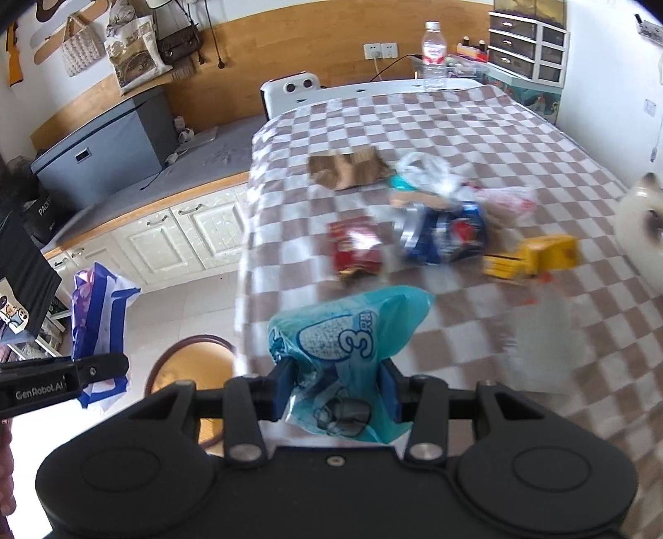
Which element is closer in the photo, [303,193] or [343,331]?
[343,331]

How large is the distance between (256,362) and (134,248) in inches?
49.51

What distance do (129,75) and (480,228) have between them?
5.194 ft

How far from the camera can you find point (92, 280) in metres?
0.183

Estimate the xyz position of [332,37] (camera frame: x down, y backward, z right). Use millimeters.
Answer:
(-1178, -1098, -30)

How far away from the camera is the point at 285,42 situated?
3.559 ft

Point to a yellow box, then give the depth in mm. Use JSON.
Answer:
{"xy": [535, 257], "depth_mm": 213}

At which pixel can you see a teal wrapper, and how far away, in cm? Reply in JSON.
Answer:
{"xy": [344, 344], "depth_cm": 12.9}

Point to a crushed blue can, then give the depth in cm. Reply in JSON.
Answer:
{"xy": [444, 236], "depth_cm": 30.1}

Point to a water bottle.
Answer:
(433, 50)

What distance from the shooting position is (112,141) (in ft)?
3.069

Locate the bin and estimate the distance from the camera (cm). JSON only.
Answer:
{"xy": [191, 369], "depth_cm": 62.9}

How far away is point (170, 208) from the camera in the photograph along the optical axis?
106.3cm

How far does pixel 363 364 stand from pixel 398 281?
0.196 meters

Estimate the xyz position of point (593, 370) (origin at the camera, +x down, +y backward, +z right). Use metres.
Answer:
(0.080, -0.212, 0.245)

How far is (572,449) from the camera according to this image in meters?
0.046

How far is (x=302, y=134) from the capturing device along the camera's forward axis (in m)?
0.582

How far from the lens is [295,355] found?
0.132m

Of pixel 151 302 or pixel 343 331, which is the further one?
pixel 151 302

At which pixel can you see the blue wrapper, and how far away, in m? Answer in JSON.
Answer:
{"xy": [100, 328], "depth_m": 0.181}

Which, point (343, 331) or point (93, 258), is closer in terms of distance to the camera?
point (343, 331)

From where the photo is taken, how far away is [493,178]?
16.29 inches

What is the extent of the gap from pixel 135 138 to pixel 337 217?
3.787 ft
